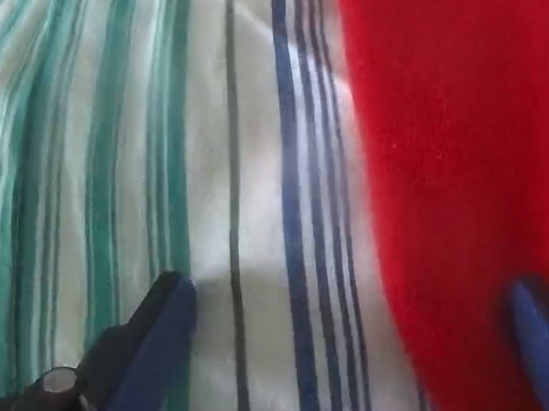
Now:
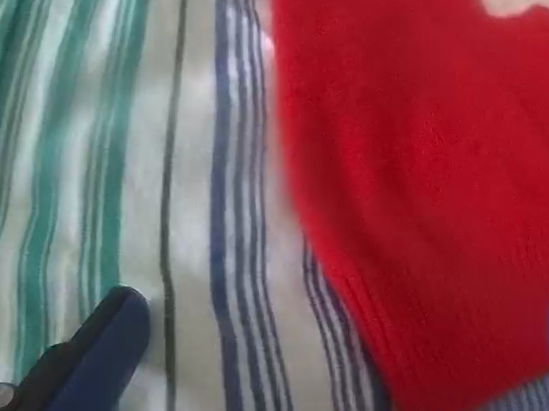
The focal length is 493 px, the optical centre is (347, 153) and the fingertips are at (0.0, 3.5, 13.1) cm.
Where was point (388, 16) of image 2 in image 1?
[495, 12]
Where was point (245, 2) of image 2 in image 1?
[310, 33]
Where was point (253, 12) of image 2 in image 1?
[321, 46]
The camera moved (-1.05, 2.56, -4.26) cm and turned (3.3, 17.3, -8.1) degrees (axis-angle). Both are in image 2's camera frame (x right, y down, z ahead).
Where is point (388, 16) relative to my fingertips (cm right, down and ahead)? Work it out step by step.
Match in image 1: (495, 12)
Lens distortion: large, but it mostly cancels out here
Corrected for the turn = (495, 12) rotated by (-3.3, -17.3, 8.1) degrees = (357, 59)
Parallax in y = 59 - 16 = 43 px
Pixels from centre = 59 - 153 = -94 px
Depth = (focal length * move down - pixels from centre * move ahead) / parallax = (493 * 2.56 - (-94) * (-4.26)) / 43 = (1262.08 - 400.44) / 43 = 861.64 / 43 = 20.0 cm
Right of the camera = (x - centre x) * depth / focal length = (388 - 347) * 20.0 / 493 = 1.7 cm
Down from the camera = (y - centre y) * depth / focal length = (16 - 153) * 20.0 / 493 = -5.6 cm
Offset = (right, down, depth) - fingertips = (1.7, -5.6, 20.0) - (0.0, 3.5, 13.1) = (1.7, -9.1, 6.9) cm
Would closing now pinch that exact spot? no
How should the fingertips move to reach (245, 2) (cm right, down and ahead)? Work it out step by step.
Match in image 1: (310, 33)
Lens distortion: small
Corrected for the turn = (310, 33) rotated by (-3.3, -17.3, 8.1) degrees = (171, 41)
Parallax in x = 171 - 245 = -74 px
Pixels from centre = 171 - 347 = -176 px
Depth = (focal length * move right - pixels from centre * move ahead) / parallax = (493 * (-1.05) - (-176) * (-4.26)) / (-74) = (-517.65 - 749.76) / (-74) = -1267.41 / (-74) = 17.1 cm
Right of the camera ≈ -3.7 cm
Down from the camera ≈ -5.5 cm
Offset = (right, down, depth) - fingertips = (-3.7, -5.5, 17.1) - (0.0, 3.5, 13.1) = (-3.7, -9.0, 4.0) cm
Would closing now pinch that exact spot? no
